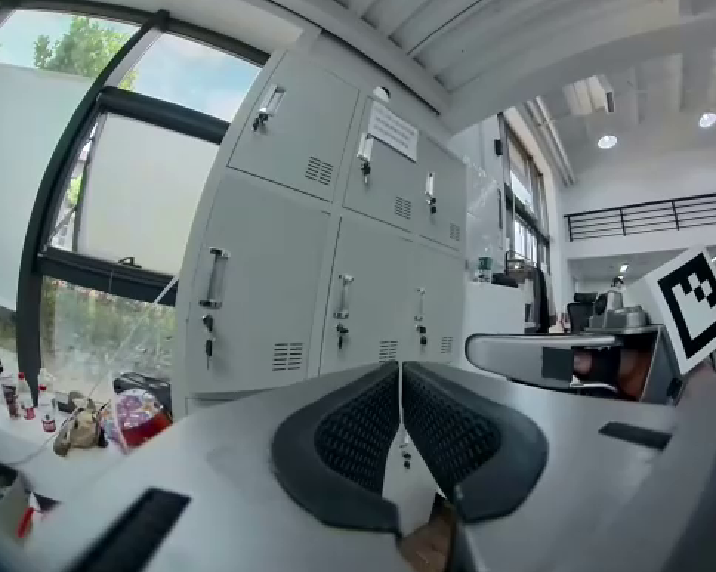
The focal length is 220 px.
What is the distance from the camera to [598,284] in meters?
3.726

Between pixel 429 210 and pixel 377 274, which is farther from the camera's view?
pixel 429 210

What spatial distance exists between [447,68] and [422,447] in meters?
2.098

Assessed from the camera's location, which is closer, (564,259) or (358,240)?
(358,240)

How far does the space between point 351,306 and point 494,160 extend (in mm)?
2643

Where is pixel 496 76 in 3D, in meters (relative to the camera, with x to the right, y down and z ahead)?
(0.942, -1.488, 0.977)

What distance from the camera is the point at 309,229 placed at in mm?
514

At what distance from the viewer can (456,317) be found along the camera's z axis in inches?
32.57

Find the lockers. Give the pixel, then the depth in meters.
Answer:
(338,274), 0.561 meters

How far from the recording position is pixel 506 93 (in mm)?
987

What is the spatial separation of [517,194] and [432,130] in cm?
278.9

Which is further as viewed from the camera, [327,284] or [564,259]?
[564,259]

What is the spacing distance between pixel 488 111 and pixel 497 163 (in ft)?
3.724

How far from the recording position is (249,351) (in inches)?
17.32

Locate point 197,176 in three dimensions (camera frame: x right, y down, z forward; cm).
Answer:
(-85.1, -52.9, 97.4)

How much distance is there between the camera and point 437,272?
0.762 m

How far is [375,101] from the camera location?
594mm

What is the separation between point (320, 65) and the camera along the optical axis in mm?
482
